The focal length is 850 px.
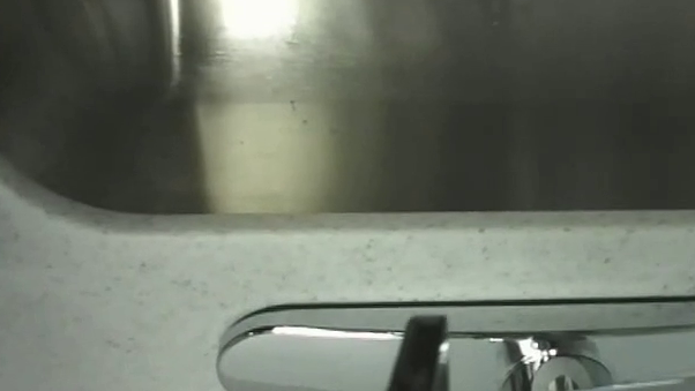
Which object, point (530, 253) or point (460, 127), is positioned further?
point (460, 127)

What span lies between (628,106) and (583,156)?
0.048 metres

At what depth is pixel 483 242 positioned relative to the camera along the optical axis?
294 mm

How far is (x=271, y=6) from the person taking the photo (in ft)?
1.313

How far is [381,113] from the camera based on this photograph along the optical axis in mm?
401

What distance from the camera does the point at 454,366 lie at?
315mm

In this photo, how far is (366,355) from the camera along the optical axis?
1.038ft

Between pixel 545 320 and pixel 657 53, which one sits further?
pixel 657 53

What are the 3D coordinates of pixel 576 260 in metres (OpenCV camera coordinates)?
(0.082, 0.023, 0.297)

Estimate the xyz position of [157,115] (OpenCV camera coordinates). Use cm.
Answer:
(-7.8, -3.3, 38.4)

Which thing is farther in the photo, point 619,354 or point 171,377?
point 171,377

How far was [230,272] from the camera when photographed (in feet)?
1.007

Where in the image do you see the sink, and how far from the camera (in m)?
(479,52), 0.402 m

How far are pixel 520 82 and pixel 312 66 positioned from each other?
0.321 ft

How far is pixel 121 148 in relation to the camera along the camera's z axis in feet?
1.150

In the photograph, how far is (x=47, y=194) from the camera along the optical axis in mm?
295

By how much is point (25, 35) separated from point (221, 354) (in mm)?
135

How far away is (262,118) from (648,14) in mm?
186
